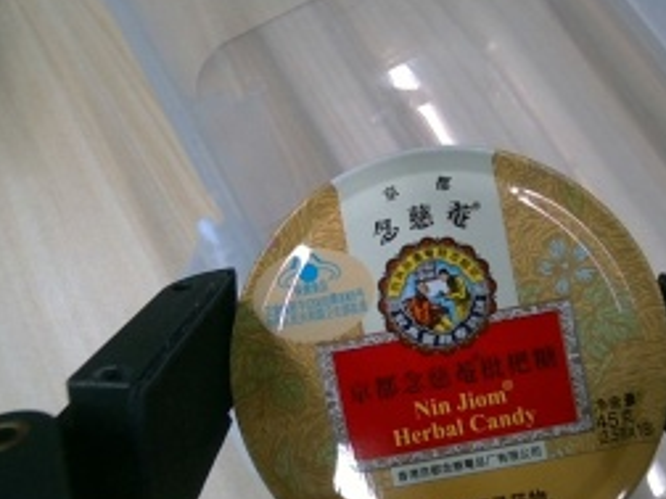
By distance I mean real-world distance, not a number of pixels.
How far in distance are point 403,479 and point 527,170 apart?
4.6 centimetres

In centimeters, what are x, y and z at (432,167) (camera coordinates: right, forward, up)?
(1.4, 7.9, 1.1)

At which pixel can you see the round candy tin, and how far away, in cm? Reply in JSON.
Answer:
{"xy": [450, 352], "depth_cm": 7.7}

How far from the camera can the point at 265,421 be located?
0.08 meters

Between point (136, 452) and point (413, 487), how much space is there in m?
0.04

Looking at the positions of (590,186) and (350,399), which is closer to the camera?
(350,399)

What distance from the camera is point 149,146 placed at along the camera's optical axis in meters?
0.27

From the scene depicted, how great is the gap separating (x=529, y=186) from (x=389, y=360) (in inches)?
1.21

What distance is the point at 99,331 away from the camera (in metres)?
0.25

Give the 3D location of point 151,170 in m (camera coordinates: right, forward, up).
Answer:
(-0.082, 0.271, 0.036)

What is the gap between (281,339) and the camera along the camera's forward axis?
0.08 metres

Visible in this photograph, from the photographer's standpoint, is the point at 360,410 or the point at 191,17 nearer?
the point at 360,410

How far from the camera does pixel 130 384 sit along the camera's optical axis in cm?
6.4

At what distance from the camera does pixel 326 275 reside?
79mm

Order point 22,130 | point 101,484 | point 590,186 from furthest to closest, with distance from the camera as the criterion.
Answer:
point 22,130, point 590,186, point 101,484

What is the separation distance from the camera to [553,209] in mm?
76

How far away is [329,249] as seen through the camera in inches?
3.14

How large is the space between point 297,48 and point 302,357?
0.760ft
